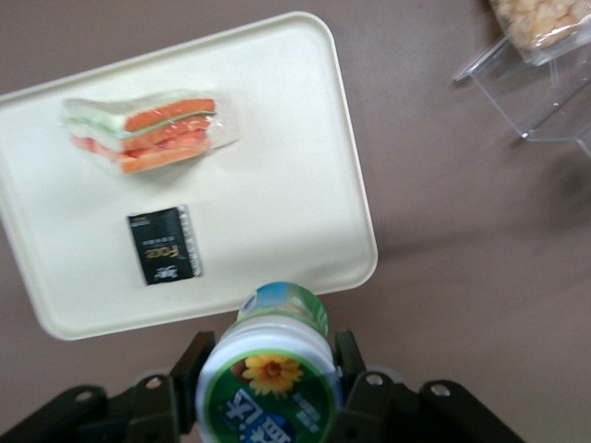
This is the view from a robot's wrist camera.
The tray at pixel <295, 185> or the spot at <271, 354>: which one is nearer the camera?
spot at <271, 354>
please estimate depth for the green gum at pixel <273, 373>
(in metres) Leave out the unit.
0.121
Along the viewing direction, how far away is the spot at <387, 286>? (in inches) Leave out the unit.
14.4
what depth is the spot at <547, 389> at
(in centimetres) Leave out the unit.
37.1
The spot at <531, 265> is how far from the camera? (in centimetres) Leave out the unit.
35.2
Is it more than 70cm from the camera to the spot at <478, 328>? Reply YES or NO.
NO
